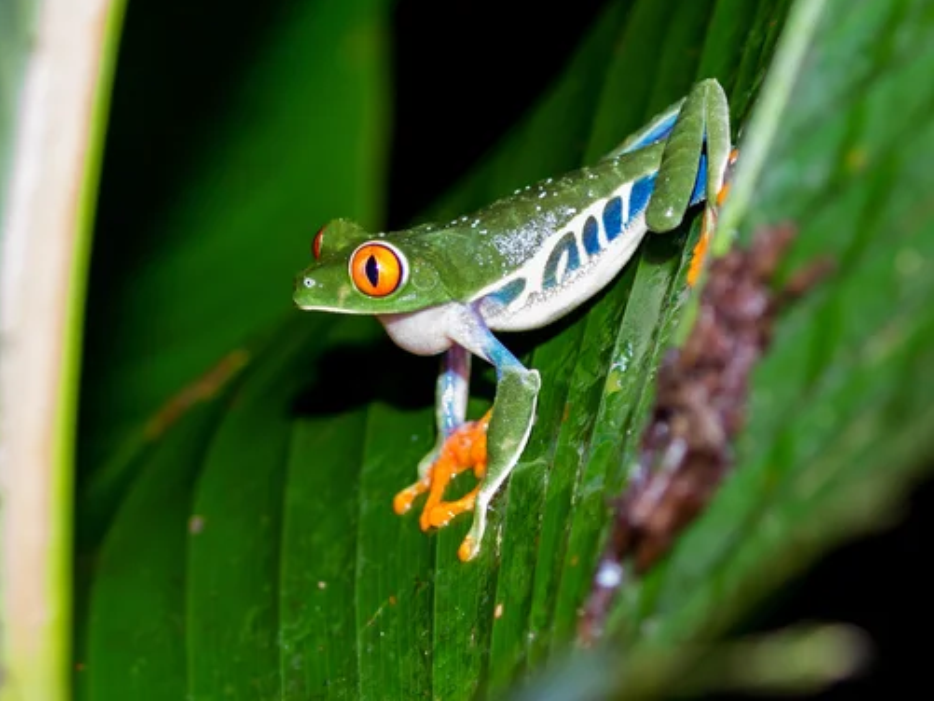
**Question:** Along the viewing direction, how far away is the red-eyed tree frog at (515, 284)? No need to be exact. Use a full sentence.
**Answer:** Relative to the camera, the red-eyed tree frog at (515, 284) sits at a depth of 199 mm.

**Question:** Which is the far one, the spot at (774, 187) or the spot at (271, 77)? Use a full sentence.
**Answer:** For the spot at (774, 187) versus the spot at (271, 77), the deeper object is the spot at (271, 77).

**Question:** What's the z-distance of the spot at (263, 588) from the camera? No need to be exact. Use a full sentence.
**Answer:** Measured from the camera, the spot at (263, 588) is 190 mm away.

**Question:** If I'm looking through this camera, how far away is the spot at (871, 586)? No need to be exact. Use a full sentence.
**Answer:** Looking through the camera, the spot at (871, 586) is about 139 mm away.

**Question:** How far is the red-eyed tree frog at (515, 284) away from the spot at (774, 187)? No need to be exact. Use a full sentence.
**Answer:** A string stretched from the red-eyed tree frog at (515, 284) to the spot at (774, 187) would measure 79 mm.

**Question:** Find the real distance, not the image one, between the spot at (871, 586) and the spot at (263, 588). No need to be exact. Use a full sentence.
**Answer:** Measured in 3D, the distance from the spot at (871, 586) to the spot at (263, 588) is 73 mm.

